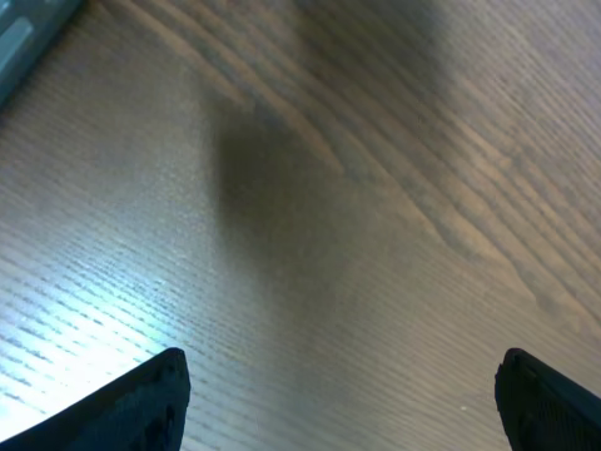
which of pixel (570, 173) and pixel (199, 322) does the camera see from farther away Pixel (570, 173)
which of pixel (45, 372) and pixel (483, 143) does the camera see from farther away Pixel (483, 143)
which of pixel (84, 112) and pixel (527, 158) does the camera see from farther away Pixel (527, 158)
